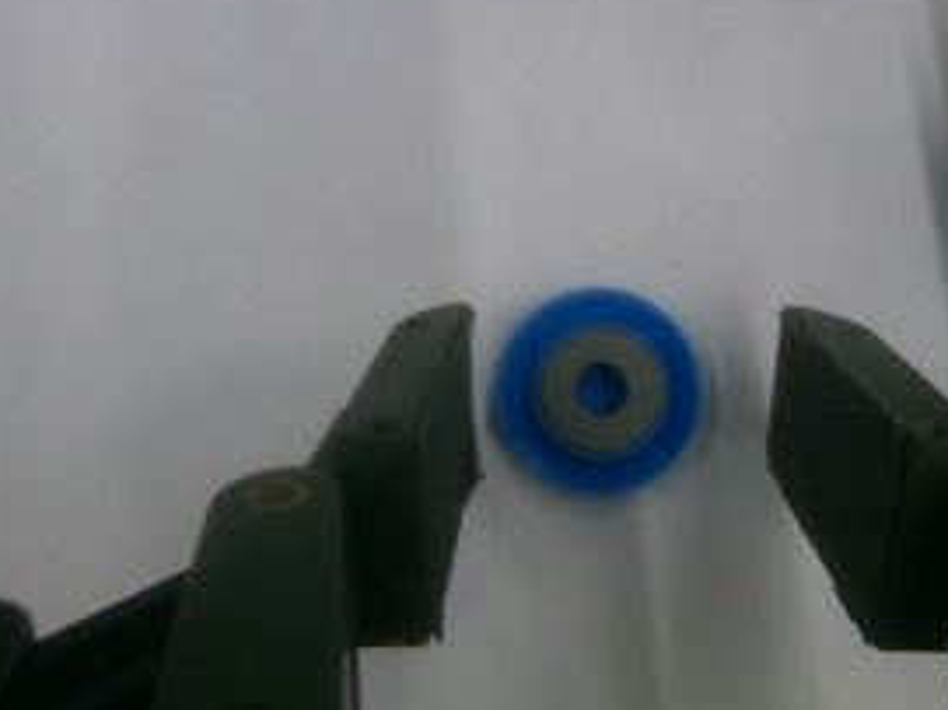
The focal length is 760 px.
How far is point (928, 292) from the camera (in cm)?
11.8
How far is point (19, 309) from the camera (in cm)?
11.6
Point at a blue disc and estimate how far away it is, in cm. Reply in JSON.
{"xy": [596, 435], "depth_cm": 10.6}
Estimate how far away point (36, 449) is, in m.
0.11
